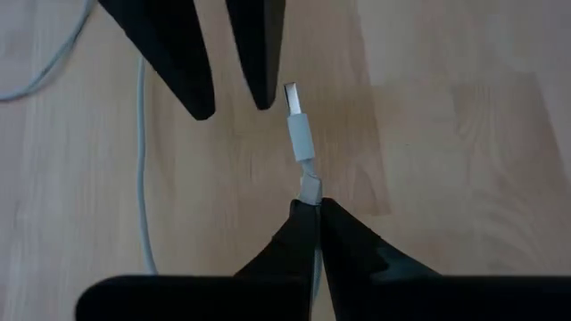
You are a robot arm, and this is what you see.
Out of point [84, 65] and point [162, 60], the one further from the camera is point [84, 65].
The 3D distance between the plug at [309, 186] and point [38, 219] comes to 21.1 cm.
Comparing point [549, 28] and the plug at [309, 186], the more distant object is point [549, 28].
